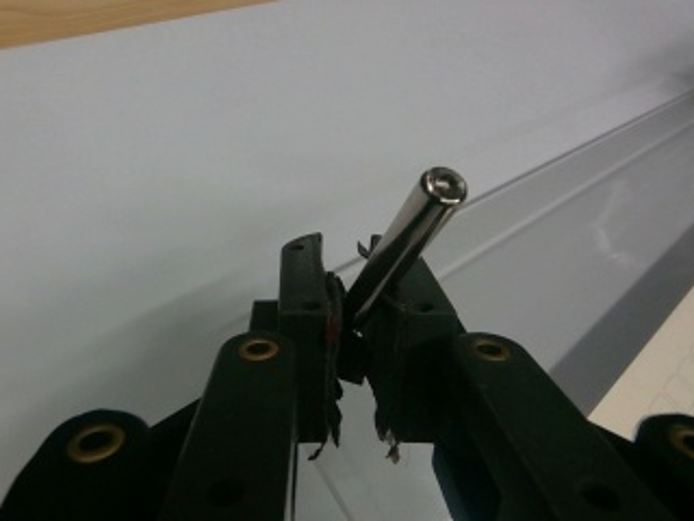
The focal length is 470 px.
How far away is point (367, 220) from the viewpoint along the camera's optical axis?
174 mm

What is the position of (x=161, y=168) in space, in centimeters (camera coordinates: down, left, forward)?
(-3.3, 6.6, 16.1)

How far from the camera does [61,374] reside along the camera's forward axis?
11.7cm

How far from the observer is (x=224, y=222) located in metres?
0.16

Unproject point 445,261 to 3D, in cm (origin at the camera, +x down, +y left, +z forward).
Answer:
(0.0, -3.3, 16.3)

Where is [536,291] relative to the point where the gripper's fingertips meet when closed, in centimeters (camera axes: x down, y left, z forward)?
(0.8, -5.9, 3.9)

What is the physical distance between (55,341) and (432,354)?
10.3 centimetres

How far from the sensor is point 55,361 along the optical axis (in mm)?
118

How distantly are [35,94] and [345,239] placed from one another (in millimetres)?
125

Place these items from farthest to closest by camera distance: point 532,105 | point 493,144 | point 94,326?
1. point 532,105
2. point 493,144
3. point 94,326

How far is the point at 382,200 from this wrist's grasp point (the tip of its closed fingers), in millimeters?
76

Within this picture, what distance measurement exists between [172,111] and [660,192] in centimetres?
19.8

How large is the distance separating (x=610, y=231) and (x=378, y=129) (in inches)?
3.81

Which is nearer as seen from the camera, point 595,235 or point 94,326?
point 94,326

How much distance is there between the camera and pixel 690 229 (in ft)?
0.65

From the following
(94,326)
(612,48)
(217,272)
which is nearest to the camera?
(94,326)

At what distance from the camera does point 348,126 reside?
0.20 metres

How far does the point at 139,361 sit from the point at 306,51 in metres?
0.16

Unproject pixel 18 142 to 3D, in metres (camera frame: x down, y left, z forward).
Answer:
(-0.040, 0.112, 0.149)

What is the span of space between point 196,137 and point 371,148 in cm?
7.0

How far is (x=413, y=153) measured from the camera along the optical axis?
20.1 cm

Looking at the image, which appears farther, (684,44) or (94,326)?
(684,44)

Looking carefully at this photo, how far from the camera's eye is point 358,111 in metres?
0.20

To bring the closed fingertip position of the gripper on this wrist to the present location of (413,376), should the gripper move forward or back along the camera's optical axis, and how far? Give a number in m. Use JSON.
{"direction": "back", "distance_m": 0.036}

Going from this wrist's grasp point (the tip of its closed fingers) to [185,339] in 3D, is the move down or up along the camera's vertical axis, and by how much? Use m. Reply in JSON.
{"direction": "down", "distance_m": 0.021}

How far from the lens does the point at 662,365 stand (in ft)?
0.56

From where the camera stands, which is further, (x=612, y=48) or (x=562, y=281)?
(x=612, y=48)
